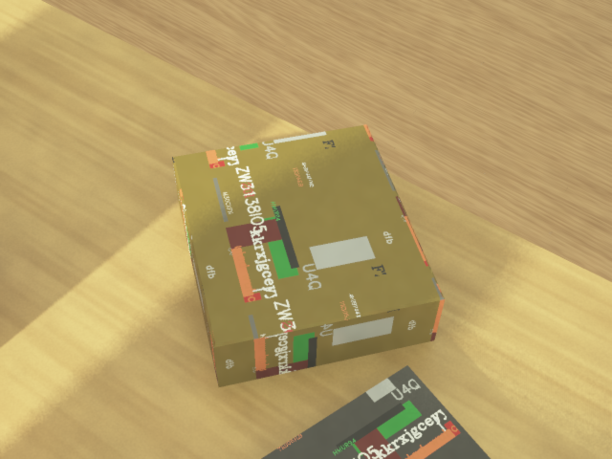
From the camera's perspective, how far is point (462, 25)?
4.713ft

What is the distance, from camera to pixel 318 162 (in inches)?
12.55

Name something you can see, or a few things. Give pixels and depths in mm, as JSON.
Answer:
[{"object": "box", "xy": [302, 254], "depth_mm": 289}]

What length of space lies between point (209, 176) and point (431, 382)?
0.365 feet

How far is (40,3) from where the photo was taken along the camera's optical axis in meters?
0.43

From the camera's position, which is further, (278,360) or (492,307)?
(492,307)

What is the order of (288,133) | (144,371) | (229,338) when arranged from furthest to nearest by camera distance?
(288,133) > (144,371) > (229,338)

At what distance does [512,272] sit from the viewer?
0.32m

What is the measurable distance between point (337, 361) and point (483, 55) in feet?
3.86

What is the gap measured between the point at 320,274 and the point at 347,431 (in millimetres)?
54

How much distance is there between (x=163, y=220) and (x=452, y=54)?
1129 mm

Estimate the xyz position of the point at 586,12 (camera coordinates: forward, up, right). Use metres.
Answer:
(1.466, 0.383, 0.497)

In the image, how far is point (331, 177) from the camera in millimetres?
314

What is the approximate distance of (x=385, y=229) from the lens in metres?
0.30

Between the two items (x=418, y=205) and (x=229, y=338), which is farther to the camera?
(x=418, y=205)

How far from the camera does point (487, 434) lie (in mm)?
276

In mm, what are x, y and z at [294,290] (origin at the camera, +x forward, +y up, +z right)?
(280, -20, -4)

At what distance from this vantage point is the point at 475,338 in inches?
11.84
